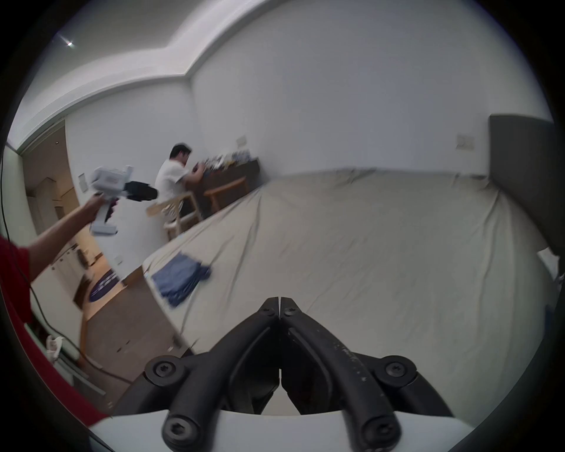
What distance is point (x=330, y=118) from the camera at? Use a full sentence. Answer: The distance between the lens and point (x=330, y=118) is 1.152 m.
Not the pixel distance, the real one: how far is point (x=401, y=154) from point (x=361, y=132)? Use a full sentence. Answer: A string stretched from point (x=401, y=154) to point (x=361, y=132) would measure 0.356 m.
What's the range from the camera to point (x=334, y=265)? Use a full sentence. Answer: Point (x=334, y=265) lies at roughly 0.433 m from the camera.
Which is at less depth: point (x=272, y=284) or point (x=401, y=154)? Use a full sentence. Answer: Comparing point (x=272, y=284) with point (x=401, y=154), the nearer to the camera is point (x=272, y=284).
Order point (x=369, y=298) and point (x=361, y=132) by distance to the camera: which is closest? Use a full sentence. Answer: Between point (x=361, y=132) and point (x=369, y=298), the nearer to the camera turns out to be point (x=369, y=298).
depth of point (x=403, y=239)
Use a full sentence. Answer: Along the camera's viewing axis, point (x=403, y=239) is 0.431 m out.
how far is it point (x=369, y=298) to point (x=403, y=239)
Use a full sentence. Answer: distance from point (x=369, y=298) to point (x=403, y=239) is roughly 0.249 m
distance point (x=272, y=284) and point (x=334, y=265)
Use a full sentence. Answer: The segment joining point (x=272, y=284) and point (x=334, y=265) has a length of 0.175 m.
